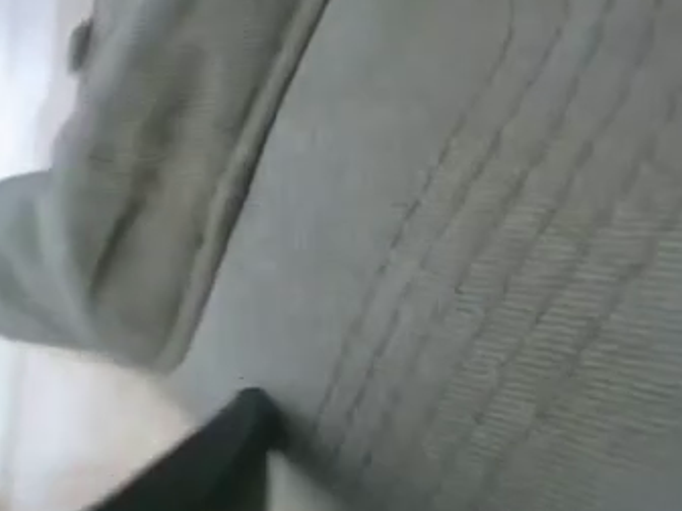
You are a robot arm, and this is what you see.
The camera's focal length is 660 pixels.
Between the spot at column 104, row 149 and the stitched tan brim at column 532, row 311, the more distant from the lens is the spot at column 104, row 149.
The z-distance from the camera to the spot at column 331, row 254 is 10.6 cm.
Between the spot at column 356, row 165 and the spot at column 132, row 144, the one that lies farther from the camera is the spot at column 132, row 144.
